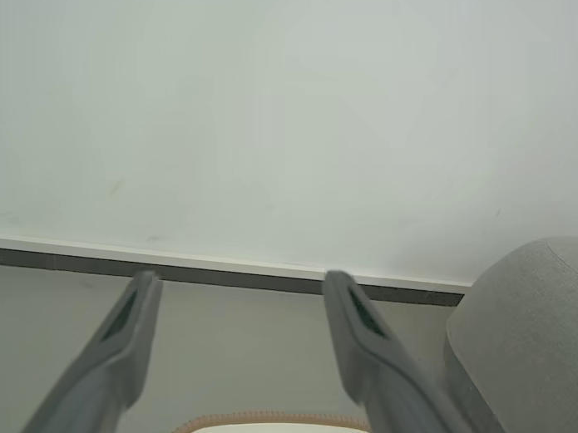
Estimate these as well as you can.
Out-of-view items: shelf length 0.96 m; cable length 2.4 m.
### Are the camera and the spot at pixel (368, 174) less than 40 centimetres apart? Answer yes or no.
No.

### Has the spot at pixel (279, 110) got more than 200 centimetres of space between it and the camera? Answer yes or no.
No.

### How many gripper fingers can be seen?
Two

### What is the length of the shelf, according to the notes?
0.96 m

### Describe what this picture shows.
Two grey gripper fingers reach in over a grey surface towards a plain pale wall, with a rounded grey object on the right and part of a pale item with a tan stitched-looking edge at the bottom.

### Estimate the distance from the camera to the spot at pixel (32, 81). Use cm. Tell me briefly.
Around 57.8 centimetres.

### What's the z-distance of the spot at (574, 384) from the camera (cm)? Tell me briefly.
I'd estimate 51.0 centimetres.

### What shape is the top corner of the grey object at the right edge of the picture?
Rounded

